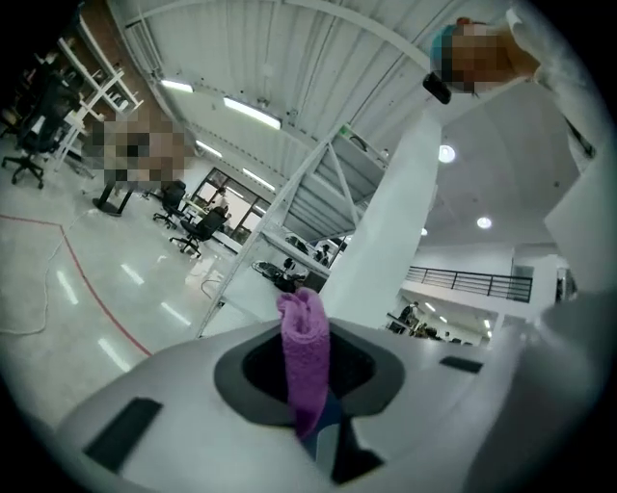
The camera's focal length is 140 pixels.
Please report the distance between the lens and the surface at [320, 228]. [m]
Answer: about 1.596 meters
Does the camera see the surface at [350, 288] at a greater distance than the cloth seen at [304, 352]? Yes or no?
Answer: yes
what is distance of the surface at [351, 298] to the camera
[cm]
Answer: about 54.1 centimeters
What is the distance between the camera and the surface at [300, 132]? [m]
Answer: about 2.145 meters
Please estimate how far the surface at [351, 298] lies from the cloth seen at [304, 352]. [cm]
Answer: about 51.6 centimeters
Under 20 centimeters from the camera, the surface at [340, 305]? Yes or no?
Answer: no
